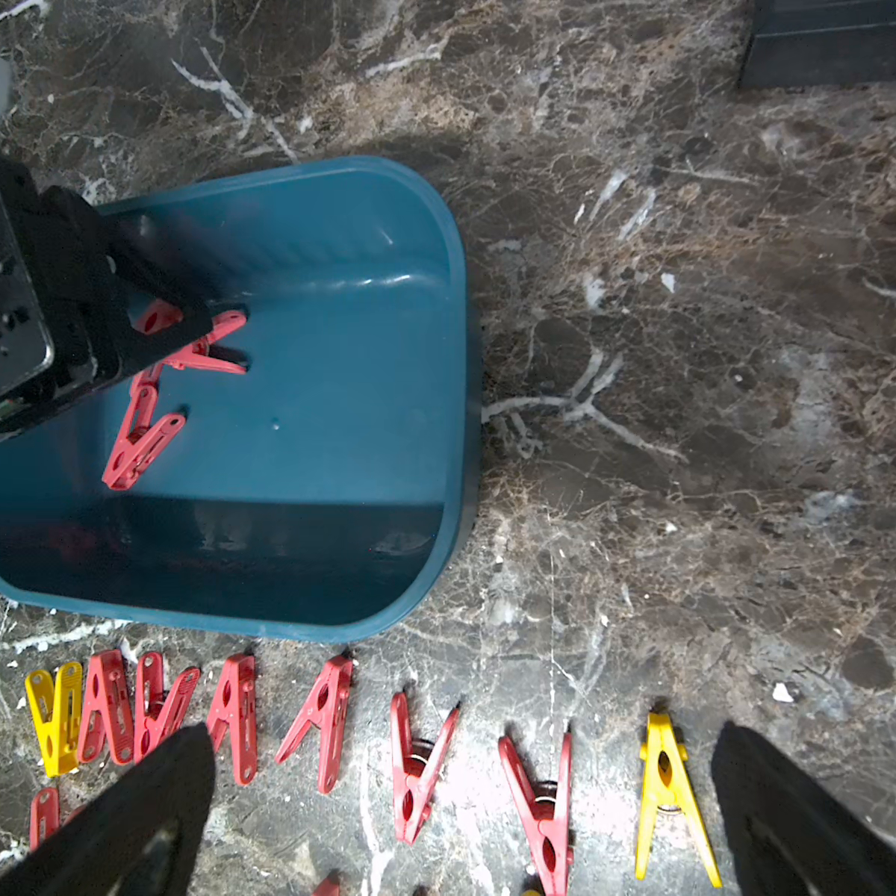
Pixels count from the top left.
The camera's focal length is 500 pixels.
Consider two statements: the red clothespin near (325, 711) is to the right of the pin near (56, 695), and the red clothespin is to the left of the pin. Which statement holds, the second claim or the first claim?
the first claim
Seen from the camera, to align the gripper with the red clothespin, should I move the red clothespin left or right?
right
Is the pin closer to the image's left edge than to its right edge?
yes
